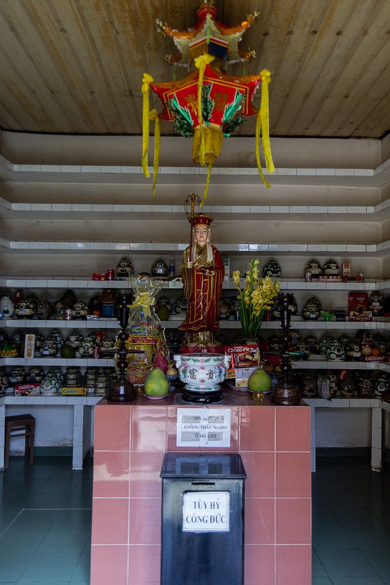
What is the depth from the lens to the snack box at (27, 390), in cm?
378.1
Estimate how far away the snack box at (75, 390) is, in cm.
376.8
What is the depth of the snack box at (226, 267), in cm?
392.0
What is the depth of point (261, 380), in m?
2.238
